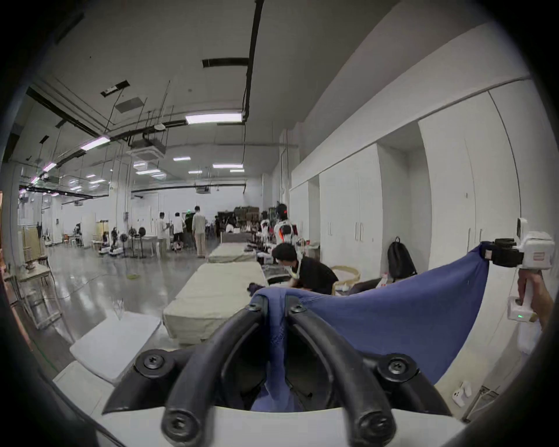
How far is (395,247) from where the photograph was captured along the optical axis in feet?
5.60

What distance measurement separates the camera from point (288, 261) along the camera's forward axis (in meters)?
1.66

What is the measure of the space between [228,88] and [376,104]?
4.20 meters

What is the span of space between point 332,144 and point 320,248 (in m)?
2.23

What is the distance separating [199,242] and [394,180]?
5.55 m

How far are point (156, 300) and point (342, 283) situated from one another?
115.01 inches

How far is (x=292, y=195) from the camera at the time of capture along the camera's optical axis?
558.9 centimetres

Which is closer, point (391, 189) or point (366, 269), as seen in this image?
point (391, 189)

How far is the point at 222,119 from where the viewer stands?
110.40 inches

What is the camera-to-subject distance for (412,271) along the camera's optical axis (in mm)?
1539

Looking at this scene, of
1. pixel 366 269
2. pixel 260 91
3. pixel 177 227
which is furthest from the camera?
pixel 177 227

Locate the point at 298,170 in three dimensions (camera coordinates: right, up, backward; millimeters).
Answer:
(597, 1692, -5046)

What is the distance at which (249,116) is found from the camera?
529.5cm

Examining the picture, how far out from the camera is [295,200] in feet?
17.35

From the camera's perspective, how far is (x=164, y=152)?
12.650 ft

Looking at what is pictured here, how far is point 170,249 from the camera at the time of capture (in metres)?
5.65

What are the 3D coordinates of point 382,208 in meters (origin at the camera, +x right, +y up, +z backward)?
(1.266, 0.192, -1.782)

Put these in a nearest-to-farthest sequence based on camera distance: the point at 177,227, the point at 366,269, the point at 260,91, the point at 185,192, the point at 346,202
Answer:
the point at 366,269 < the point at 346,202 < the point at 260,91 < the point at 177,227 < the point at 185,192

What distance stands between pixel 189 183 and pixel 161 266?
14.213 ft

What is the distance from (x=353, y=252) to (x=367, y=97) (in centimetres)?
319.2

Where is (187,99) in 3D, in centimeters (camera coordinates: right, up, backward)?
(-292.2, 394.3, -372.5)

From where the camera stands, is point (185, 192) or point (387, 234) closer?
point (387, 234)

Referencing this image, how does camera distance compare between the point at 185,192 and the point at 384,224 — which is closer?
the point at 384,224
